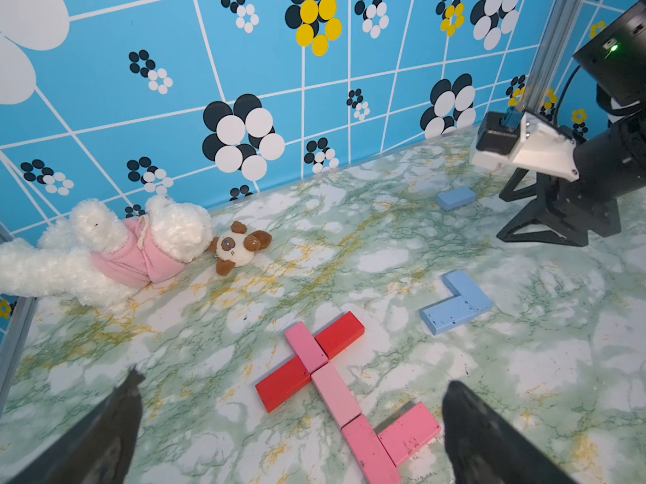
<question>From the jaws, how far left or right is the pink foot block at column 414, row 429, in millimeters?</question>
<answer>133 millimeters to the right</answer>
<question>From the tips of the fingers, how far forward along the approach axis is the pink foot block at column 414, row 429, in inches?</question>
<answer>5.2 inches</answer>
